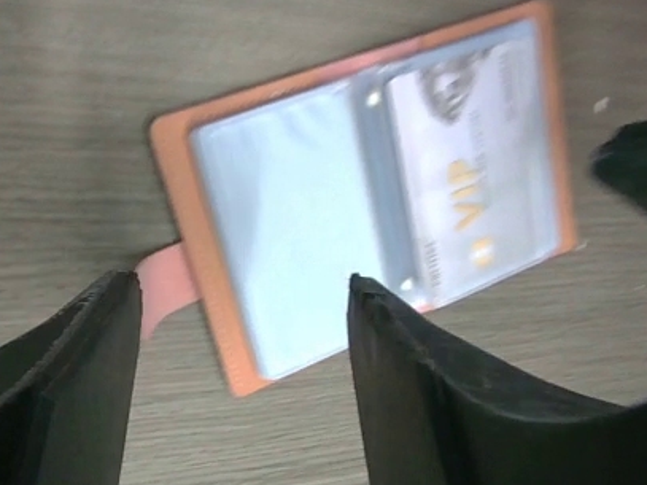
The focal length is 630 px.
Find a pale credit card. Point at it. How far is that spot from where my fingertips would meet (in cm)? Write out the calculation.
Where the fingertips would meet: at (243, 293), depth ~ 14.9 cm
Pale credit card: at (469, 121), depth ~ 22.7 cm
Forward = object depth - fingertip depth = 22.7 - 14.9 = 7.8 cm
Right of the fingertips ~ 8.1 cm
Down from the fingertips ~ -5.3 cm
Distance = sqrt(forward**2 + right**2 + down**2) = sqrt(7.8**2 + 8.1**2 + (-5.3)**2) = 12.4 cm
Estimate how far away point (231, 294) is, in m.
0.214
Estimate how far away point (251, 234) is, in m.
0.209
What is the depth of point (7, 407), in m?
0.072
